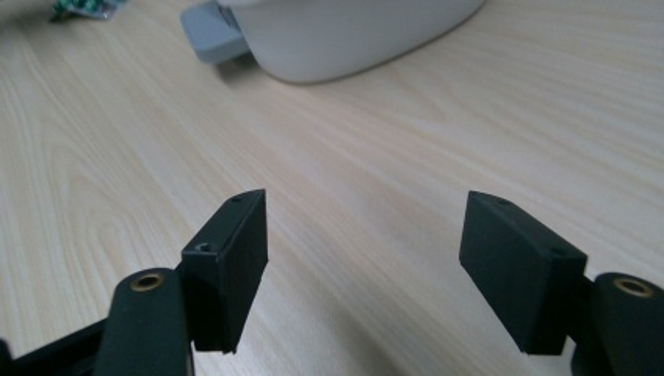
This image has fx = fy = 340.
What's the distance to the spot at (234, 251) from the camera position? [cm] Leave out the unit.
7.4
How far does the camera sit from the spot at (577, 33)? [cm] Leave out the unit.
19.8
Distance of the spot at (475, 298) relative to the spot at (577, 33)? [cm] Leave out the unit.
17.5
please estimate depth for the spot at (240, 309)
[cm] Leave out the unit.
7.7
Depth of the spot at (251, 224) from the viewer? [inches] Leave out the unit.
3.4
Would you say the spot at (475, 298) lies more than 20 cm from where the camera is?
no
